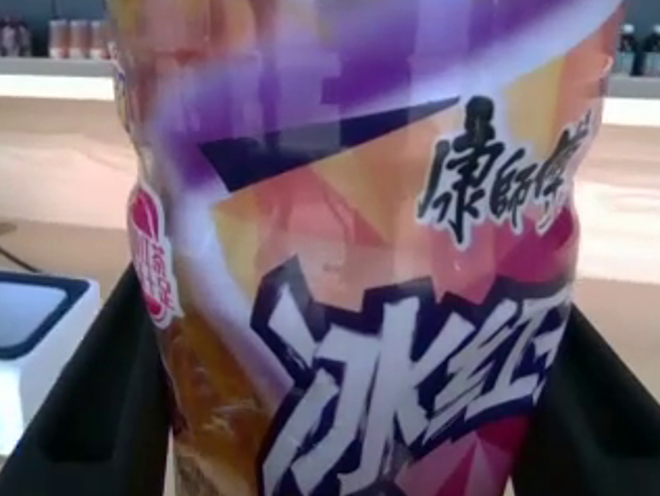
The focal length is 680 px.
is the camera less than 10 centimeters away from the tea bottle at (388, 263) Answer: Yes
Point (240, 359): more than 4 centimeters from the lens or not? Answer: Yes
Tell me the distance between the camera and point (392, 403). In centimeters, please. Tell me briefly. Answer: Maybe 7.8 centimeters.
Would you say point (284, 486) is behind point (23, 205), depth-wise, from the camera's view? Answer: No
From point (407, 417), how far is the tea bottle at (388, 263)? In centimeters, please. Tell me briefly. Answer: Roughly 2.0 centimeters in a straight line.
